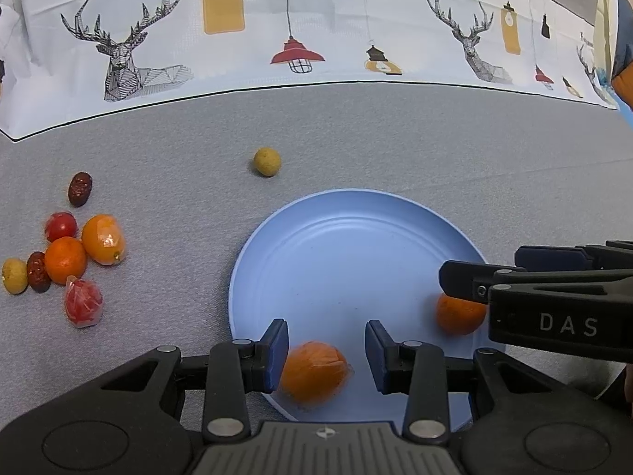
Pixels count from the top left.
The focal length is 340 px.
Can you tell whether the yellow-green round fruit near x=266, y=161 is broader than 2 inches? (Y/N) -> N.
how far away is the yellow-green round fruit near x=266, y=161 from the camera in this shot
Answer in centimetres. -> 30.8 centimetres.
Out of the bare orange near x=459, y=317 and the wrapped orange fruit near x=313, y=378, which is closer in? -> The wrapped orange fruit.
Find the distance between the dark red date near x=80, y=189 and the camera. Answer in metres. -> 0.248 metres.
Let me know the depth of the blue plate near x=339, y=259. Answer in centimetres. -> 26.5 centimetres.
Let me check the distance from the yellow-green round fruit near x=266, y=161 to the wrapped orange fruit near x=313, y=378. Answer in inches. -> 8.0 inches.
